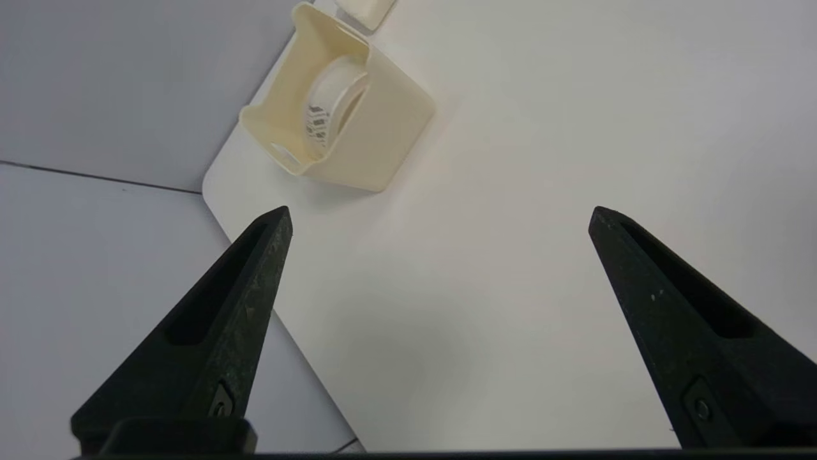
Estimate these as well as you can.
the cream-white square plastic bin width	0.139 m.
lens-to-cream-white square plastic bin distance	0.375 m.
